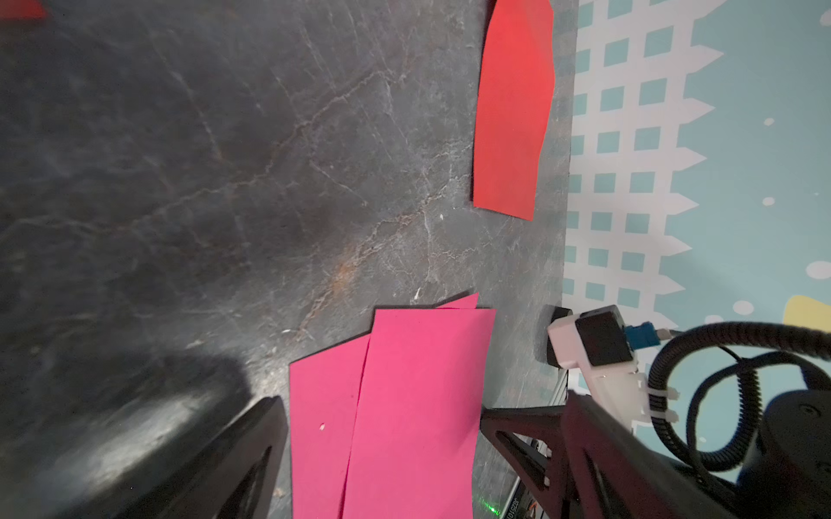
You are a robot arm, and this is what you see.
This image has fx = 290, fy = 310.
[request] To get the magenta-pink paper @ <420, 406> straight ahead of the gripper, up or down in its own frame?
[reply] down
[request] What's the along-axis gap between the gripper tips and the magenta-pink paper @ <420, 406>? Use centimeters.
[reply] 5.9
